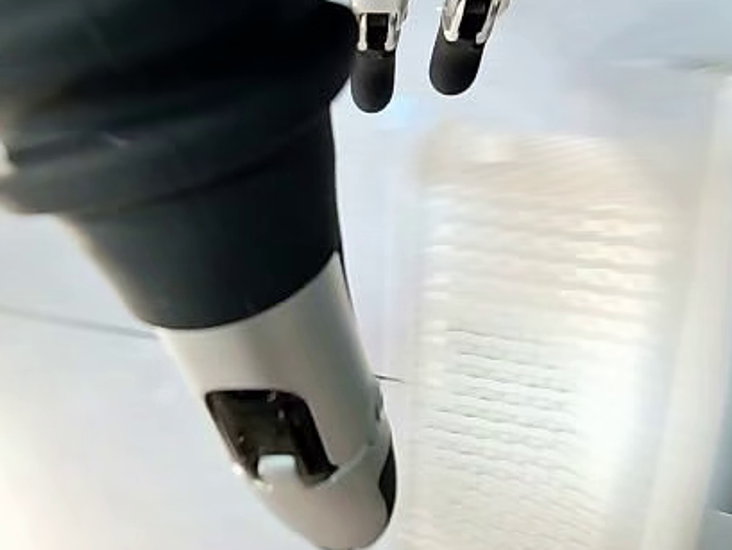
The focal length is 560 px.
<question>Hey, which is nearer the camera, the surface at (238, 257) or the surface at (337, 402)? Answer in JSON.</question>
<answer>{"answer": "surface at (238, 257)"}</answer>
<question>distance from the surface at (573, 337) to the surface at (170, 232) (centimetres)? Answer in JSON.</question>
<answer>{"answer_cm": 35.5}</answer>
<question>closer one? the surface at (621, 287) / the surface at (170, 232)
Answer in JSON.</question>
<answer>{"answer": "surface at (170, 232)"}</answer>
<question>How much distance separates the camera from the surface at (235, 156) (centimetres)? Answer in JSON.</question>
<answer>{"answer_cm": 6.0}</answer>
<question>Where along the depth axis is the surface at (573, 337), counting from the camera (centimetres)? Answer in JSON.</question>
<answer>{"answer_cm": 38.1}</answer>
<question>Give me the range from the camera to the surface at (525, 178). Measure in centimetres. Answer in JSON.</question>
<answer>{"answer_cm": 36.6}</answer>
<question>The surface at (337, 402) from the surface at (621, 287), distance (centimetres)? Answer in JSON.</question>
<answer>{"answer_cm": 31.0}</answer>
